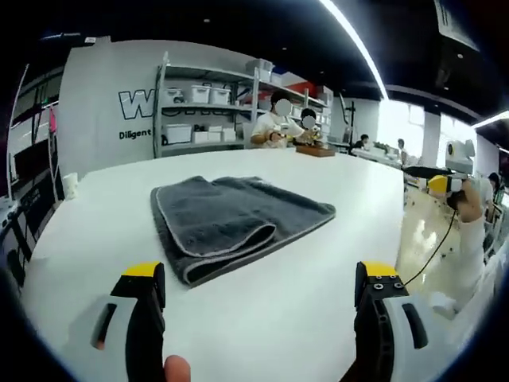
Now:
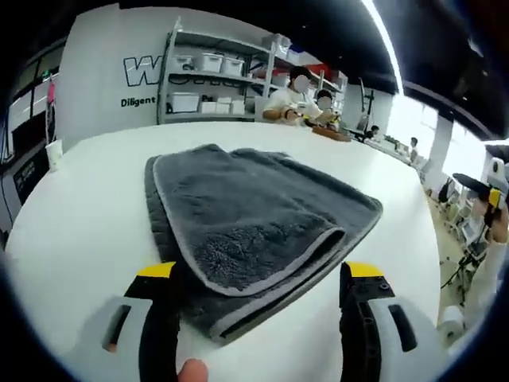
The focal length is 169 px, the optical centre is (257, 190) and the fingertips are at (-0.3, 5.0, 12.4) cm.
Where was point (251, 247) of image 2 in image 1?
[210, 235]
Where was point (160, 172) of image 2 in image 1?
[160, 198]
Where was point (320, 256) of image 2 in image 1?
[256, 243]
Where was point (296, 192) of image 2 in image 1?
[254, 205]
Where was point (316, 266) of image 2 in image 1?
[251, 248]
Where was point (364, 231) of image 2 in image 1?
[308, 229]
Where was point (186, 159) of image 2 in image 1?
[178, 189]
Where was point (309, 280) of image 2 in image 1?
[248, 256]
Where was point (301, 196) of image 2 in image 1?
[258, 208]
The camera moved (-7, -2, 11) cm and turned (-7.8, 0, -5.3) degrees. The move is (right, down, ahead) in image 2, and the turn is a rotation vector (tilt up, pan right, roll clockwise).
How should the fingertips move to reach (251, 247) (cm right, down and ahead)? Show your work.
In image 1: (210, 235)
Lens distortion: too large to triangulate
Depth ~ 13.3 cm
Right of the camera ~ -0.5 cm
Down from the camera ~ 4.7 cm
From the fingertips = (right, down, depth) - fingertips = (-0.5, 4.7, 13.3) - (-0.3, 5.0, 12.4) = (-0.2, -0.3, 0.9) cm
If I closed now, would that point be between the fingertips? maybe
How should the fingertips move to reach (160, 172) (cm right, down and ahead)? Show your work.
In image 1: (160, 198)
Lens distortion: too large to triangulate
Depth ~ 23.8 cm
Right of the camera ~ -15.7 cm
Down from the camera ~ -2.9 cm
From the fingertips = (right, down, depth) - fingertips = (-15.7, -2.9, 23.8) - (-0.3, 5.0, 12.4) = (-15.4, -7.9, 11.4) cm
If I closed now, would that point be between the fingertips? no
